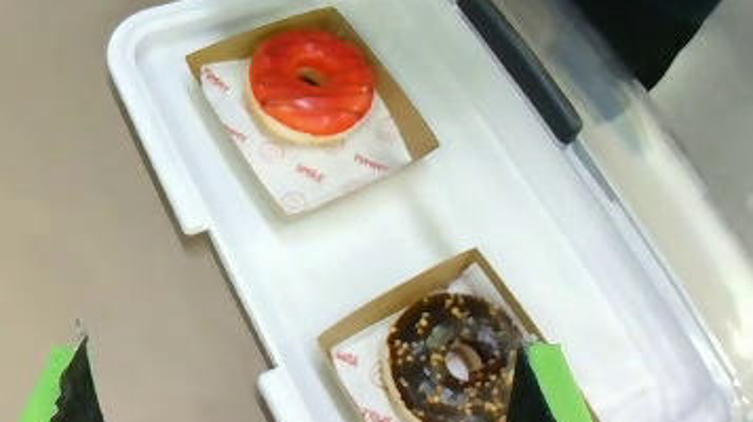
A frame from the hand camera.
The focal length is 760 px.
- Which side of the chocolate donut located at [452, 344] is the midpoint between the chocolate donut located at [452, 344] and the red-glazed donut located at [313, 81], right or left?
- Left
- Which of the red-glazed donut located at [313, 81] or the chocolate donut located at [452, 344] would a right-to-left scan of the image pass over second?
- The red-glazed donut
